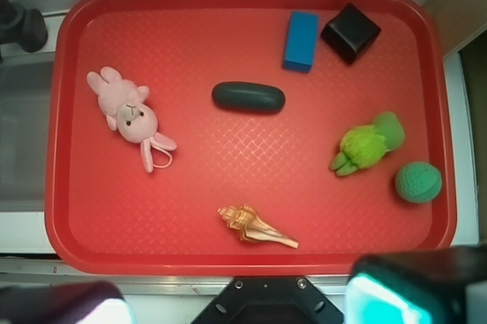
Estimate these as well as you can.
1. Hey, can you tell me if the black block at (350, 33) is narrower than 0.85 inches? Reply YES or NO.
NO
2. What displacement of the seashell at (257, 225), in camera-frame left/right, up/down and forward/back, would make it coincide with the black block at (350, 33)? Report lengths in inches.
3.7 inches right / 7.5 inches up / 0.5 inches forward
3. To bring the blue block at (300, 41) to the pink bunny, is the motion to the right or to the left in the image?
left
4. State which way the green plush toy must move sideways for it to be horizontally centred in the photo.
left
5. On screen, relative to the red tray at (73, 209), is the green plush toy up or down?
up
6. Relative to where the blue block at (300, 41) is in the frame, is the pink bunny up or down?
down
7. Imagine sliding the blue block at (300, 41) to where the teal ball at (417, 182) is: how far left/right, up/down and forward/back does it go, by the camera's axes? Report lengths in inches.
4.1 inches right / 5.7 inches down / 1.0 inches back
